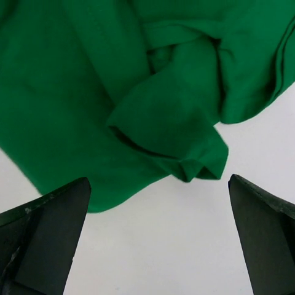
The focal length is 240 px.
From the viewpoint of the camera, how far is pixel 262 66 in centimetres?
19.0

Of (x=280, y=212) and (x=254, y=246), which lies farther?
(x=254, y=246)

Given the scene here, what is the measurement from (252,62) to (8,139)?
0.185 metres

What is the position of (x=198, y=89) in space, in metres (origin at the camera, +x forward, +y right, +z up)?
(0.185, 0.039, 0.045)

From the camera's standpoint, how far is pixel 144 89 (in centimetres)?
14.9

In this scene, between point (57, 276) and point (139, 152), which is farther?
point (139, 152)

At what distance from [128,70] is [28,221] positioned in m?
0.103

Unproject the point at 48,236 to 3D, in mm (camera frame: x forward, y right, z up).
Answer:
(102, -40, -36)

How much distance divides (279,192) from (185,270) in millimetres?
155

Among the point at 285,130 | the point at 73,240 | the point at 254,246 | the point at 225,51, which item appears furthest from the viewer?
the point at 285,130

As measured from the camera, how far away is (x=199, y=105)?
0.182 m

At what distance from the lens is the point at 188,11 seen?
0.511 ft

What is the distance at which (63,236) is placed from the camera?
11.5 centimetres

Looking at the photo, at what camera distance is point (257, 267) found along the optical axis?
10.0 centimetres

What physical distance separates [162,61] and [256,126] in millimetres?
122

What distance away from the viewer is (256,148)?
24.6 centimetres

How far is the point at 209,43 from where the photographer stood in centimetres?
17.4
